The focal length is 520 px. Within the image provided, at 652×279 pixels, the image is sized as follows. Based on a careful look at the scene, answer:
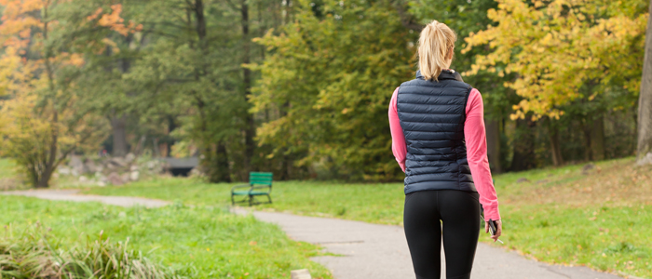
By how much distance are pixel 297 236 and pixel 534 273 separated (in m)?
3.94

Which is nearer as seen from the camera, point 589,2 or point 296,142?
point 589,2

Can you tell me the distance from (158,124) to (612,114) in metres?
36.3

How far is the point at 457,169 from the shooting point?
8.86ft

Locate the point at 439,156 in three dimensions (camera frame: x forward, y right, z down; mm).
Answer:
(2734, 599, 91)

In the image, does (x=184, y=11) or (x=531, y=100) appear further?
(x=184, y=11)

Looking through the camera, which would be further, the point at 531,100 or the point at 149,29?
the point at 149,29

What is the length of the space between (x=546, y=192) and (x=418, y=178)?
10.9m

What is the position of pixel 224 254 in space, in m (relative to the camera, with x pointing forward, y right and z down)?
(6.09, -1.20, 1.35)

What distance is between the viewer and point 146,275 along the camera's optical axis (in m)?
4.62

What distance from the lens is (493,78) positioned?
16.2 m

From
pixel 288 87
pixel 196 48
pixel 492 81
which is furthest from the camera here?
pixel 196 48

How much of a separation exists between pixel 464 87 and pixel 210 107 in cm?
2289

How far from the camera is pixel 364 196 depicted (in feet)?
48.7

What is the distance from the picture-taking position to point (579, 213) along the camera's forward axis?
8977 mm

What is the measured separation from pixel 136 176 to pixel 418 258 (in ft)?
106

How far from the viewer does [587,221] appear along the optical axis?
321 inches

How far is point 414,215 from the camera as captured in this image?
9.06 feet

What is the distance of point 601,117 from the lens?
19172mm

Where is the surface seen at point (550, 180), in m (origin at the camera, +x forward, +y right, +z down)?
(14.21, 6.16, 1.14)

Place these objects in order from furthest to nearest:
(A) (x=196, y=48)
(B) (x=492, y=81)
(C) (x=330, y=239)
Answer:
(A) (x=196, y=48) → (B) (x=492, y=81) → (C) (x=330, y=239)

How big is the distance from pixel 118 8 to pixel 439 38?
24.0 m

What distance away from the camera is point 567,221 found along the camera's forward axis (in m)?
8.42
